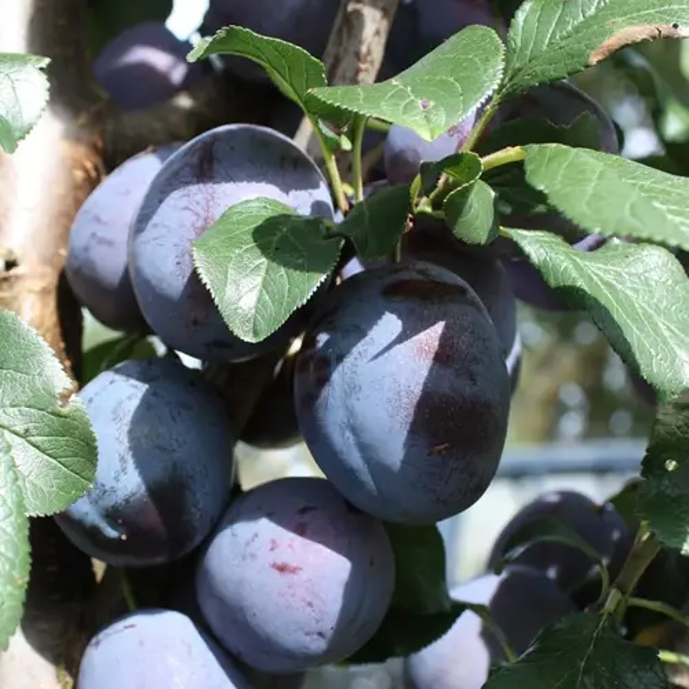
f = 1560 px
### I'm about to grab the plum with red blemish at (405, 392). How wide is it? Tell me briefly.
Probably around 4.6 cm.

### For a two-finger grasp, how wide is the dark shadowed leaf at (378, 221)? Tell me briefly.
Roughly 1.2 cm.

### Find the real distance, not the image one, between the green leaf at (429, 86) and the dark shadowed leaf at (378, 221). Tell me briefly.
Roughly 4.4 cm in a straight line.

